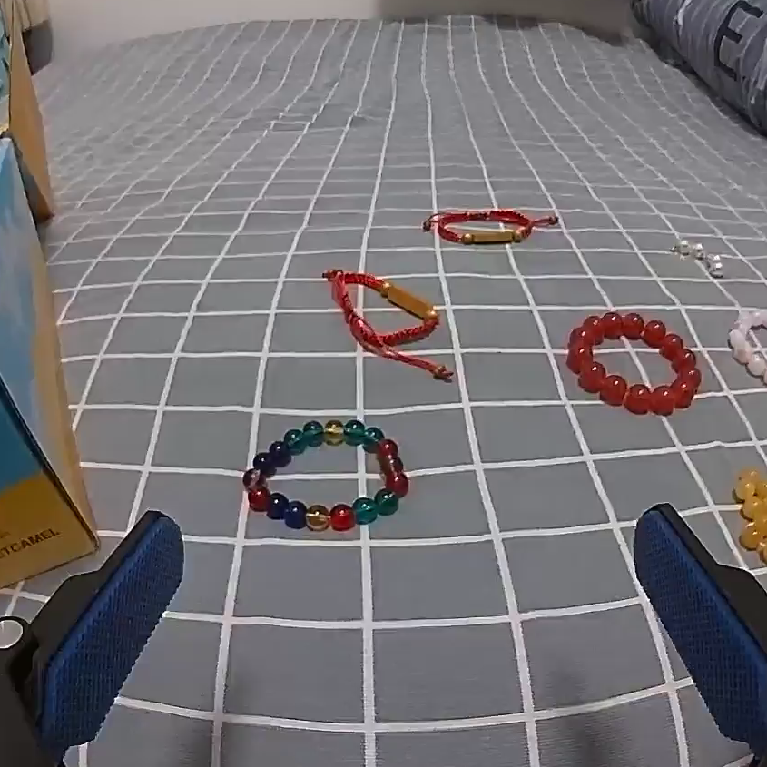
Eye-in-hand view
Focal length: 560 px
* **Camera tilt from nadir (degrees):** 48
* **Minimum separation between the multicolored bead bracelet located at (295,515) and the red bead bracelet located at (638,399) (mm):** 102
